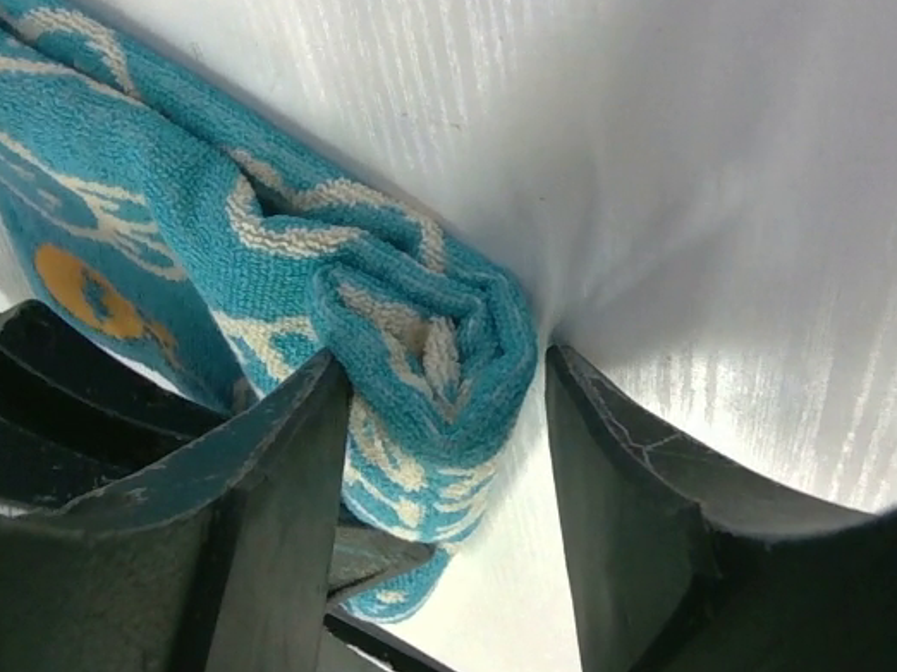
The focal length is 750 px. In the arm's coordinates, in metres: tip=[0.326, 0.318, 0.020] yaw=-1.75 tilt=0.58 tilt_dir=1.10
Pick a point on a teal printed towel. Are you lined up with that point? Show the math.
Teal printed towel: at (222, 256)
Where the gripper would land: (445, 359)
Offset right in the image ≈ -0.046 m
Offset up in the image ≈ 0.014 m
Image right, in the arm's axes = (cos(yaw), sin(yaw)) = (cos(-1.75), sin(-1.75)) = (-0.178, -0.984)
Image up, in the arm's axes = (-sin(yaw), cos(yaw)) = (0.984, -0.178)
Move = offset right * image right + offset up * image up = -0.046 * (-0.178, -0.984) + 0.014 * (0.984, -0.178) = (0.022, 0.043) m
New position = tip + move = (0.326, 0.318) + (0.022, 0.043) = (0.348, 0.361) m
Length of the move = sqrt(0.022^2 + 0.043^2) = 0.048 m
Lined up (within 0.02 m)? 0.048 >= 0.02, so no
